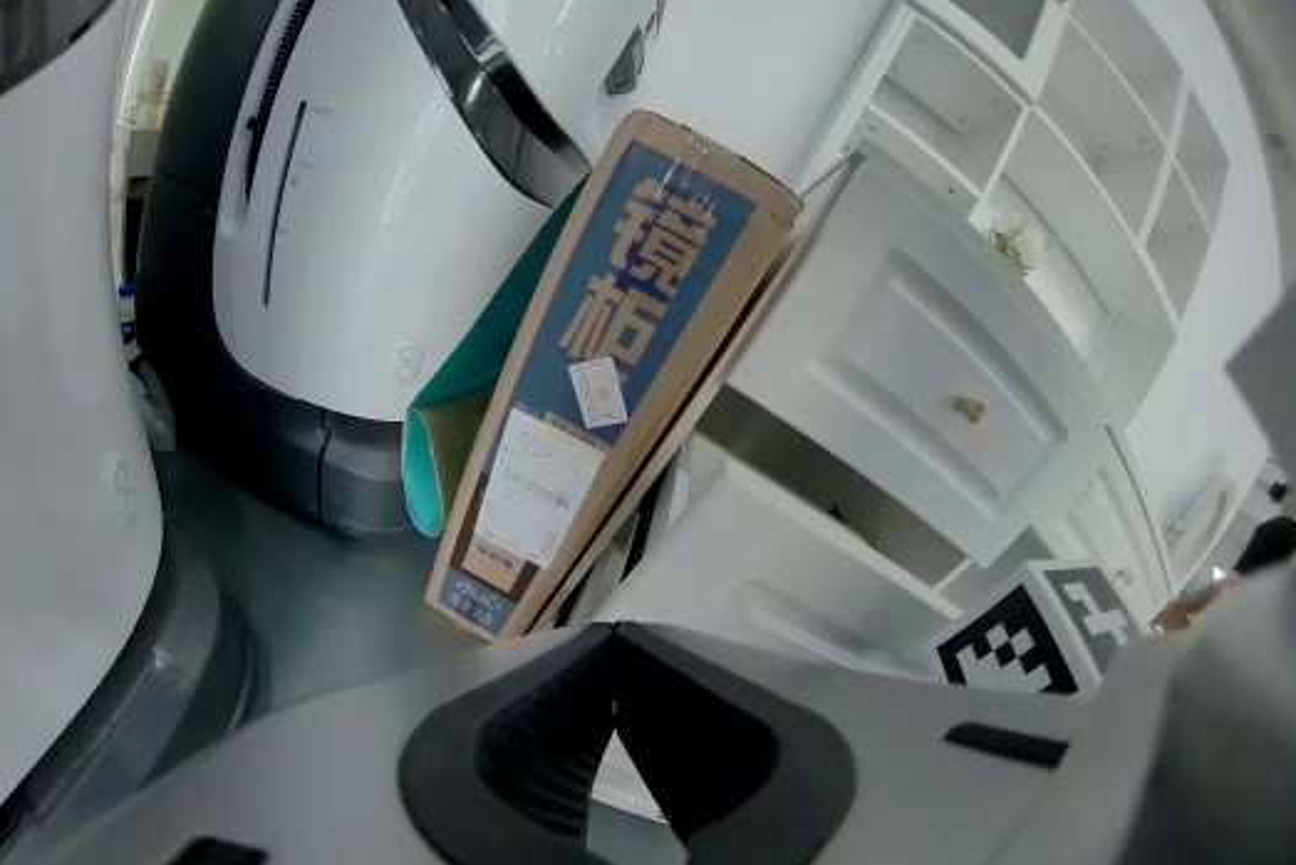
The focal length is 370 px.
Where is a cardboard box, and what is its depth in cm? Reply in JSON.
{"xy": [675, 234], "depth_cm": 25.8}
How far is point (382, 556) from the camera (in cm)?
54.8
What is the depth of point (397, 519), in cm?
51.4
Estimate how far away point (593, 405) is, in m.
0.33
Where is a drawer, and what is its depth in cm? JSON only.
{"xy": [905, 353], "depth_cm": 26.0}
